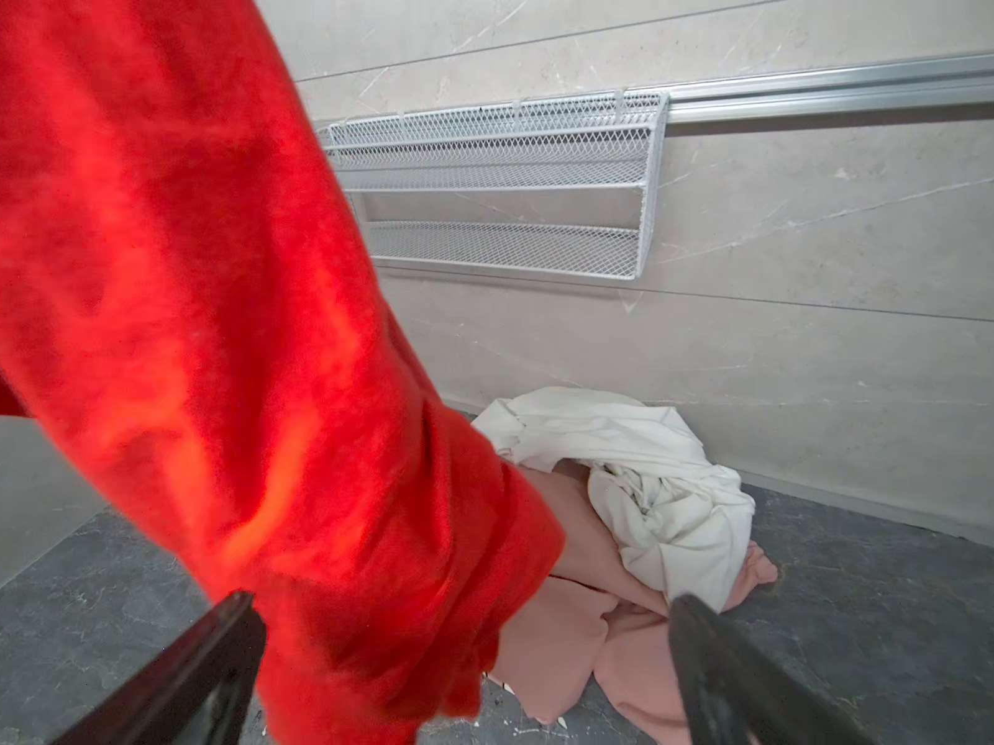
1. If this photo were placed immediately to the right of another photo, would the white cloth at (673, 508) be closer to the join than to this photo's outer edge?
no
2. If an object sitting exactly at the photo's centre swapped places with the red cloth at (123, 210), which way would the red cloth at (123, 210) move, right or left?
right
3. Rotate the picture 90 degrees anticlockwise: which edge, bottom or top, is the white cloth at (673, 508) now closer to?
top
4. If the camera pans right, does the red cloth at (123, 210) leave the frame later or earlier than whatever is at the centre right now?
earlier
